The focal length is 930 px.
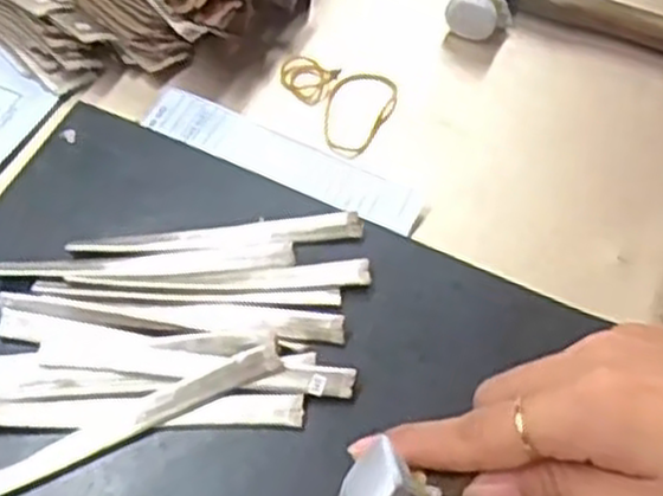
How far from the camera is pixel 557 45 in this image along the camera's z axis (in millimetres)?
499

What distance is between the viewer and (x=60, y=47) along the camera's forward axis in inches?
18.26

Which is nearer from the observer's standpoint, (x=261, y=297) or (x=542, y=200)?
(x=261, y=297)

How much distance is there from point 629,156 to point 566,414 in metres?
0.23

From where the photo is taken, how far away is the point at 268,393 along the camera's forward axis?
0.36m

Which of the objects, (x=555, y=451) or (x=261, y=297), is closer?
(x=555, y=451)

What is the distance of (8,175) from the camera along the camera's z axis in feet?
1.37

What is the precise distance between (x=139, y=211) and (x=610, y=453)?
0.23 meters

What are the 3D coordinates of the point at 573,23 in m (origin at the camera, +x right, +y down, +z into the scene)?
(0.132, -0.123, 0.498)

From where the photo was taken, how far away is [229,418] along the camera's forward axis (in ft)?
1.19

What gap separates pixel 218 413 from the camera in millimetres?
363

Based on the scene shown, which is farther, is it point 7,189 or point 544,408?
point 7,189

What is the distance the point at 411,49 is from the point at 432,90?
28 mm

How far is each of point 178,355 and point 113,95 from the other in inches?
6.72

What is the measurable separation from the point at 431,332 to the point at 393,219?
0.250 feet

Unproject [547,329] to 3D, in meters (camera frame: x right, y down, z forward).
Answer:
(0.090, 0.034, 0.385)

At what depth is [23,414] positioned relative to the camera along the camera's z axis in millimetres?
361

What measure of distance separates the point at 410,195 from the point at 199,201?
0.10 m

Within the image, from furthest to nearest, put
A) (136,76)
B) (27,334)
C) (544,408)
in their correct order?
(136,76) > (27,334) > (544,408)

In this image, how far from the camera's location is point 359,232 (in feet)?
1.32

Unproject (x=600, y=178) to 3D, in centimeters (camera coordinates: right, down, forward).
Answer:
(13.4, -3.5, 45.6)

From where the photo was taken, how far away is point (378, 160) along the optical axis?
0.45 m

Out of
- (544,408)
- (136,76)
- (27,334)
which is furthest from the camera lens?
(136,76)
